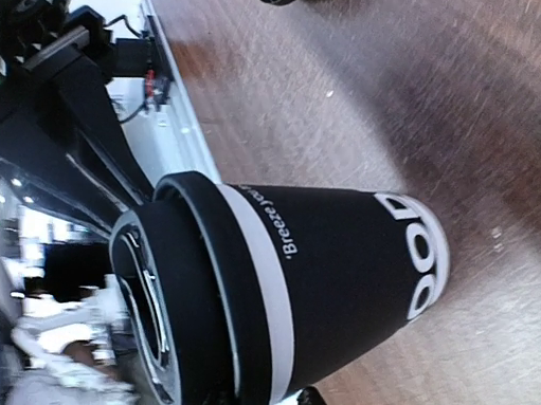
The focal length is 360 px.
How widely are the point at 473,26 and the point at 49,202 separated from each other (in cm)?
19.9

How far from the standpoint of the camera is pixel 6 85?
109mm

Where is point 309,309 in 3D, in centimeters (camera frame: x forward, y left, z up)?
(9.1, -1.0, -2.8)

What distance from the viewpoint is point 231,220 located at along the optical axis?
0.291ft

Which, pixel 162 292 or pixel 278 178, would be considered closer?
pixel 162 292

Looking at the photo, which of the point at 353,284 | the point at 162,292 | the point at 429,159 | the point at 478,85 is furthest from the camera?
the point at 429,159

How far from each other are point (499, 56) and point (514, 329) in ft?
0.36

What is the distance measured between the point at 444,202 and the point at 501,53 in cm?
6.8

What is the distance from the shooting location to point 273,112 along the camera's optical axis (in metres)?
0.25

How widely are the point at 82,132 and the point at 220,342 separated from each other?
3.92 inches

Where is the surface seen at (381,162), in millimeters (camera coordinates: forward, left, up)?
(175, -56, 20)

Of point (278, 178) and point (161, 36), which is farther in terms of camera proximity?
point (161, 36)

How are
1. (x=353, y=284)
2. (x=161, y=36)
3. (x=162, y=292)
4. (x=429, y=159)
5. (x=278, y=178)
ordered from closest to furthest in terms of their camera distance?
1. (x=162, y=292)
2. (x=353, y=284)
3. (x=429, y=159)
4. (x=278, y=178)
5. (x=161, y=36)

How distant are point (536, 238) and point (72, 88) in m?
0.19

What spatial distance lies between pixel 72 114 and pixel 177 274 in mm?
86

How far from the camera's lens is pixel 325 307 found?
0.09 meters

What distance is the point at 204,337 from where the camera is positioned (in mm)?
80

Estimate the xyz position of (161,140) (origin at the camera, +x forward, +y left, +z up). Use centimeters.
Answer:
(50.6, 16.0, 9.2)

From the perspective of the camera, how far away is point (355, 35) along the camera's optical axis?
177 mm

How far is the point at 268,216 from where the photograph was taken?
0.317 feet

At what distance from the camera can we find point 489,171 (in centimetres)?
12.5

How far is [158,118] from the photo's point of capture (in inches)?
20.29

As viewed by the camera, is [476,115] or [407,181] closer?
[476,115]
